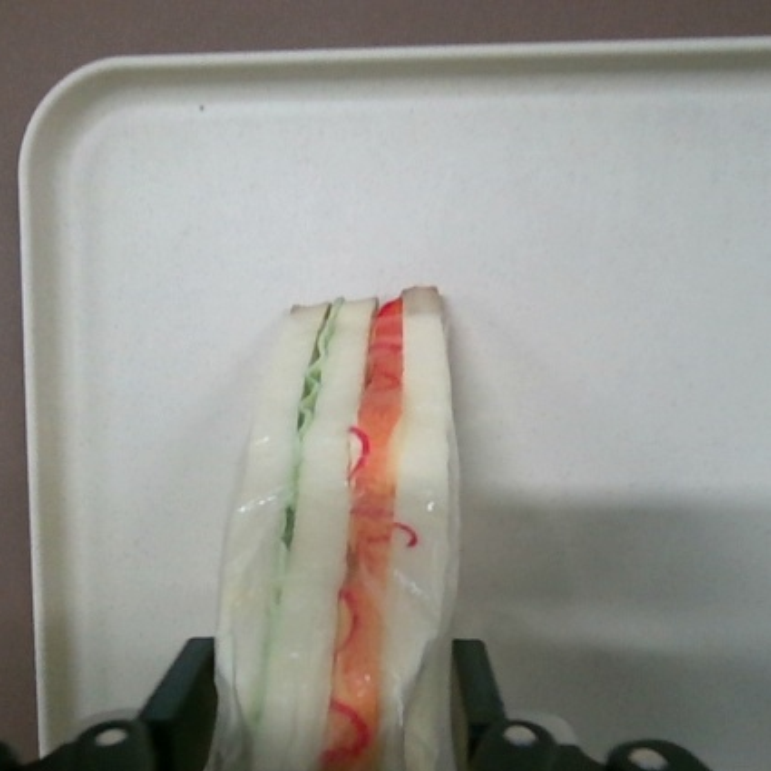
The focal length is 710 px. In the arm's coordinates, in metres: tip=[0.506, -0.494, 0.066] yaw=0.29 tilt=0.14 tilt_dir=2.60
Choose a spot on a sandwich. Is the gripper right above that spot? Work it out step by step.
Sandwich: pixel (349, 543)
Going straight down, the gripper lands at: (339, 670)
Error right in the image ~ 0.005 m
Error up in the image ~ 0.032 m
Image right, in the arm's axes = (cos(yaw), sin(yaw)) = (cos(0.29), sin(0.29)) = (0.958, 0.286)
Image up, in the arm's axes = (-sin(yaw), cos(yaw)) = (-0.286, 0.958)
Move = error right * image right + error up * image up = 0.005 * (0.958, 0.286) + 0.032 * (-0.286, 0.958) = (-0.004, 0.032) m
New position = tip + move = (0.506, -0.494) + (-0.004, 0.032) = (0.502, -0.462) m
Distance to move = sqrt((-0.004)**2 + 0.032**2) = 0.032 m
Lined up (within 0.02 m)? 0.032 >= 0.02, so no
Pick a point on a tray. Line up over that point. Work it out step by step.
Tray: pixel (713, 273)
Going straight down, the gripper lands at: (339, 670)
Error right in the image ~ 0.103 m
Error up in the image ~ 0.099 m
Image right, in the arm's axes = (cos(yaw), sin(yaw)) = (cos(0.29), sin(0.29)) = (0.958, 0.286)
Image up, in the arm's axes = (-sin(yaw), cos(yaw)) = (-0.286, 0.958)
Move = error right * image right + error up * image up = 0.103 * (0.958, 0.286) + 0.099 * (-0.286, 0.958) = (0.070, 0.124) m
New position = tip + move = (0.506, -0.494) + (0.070, 0.124) = (0.576, -0.370) m
Distance to move = sqrt(0.070**2 + 0.124**2) = 0.142 m
Lined up before moving (within 0.02 m)? 0.142 >= 0.02, so no
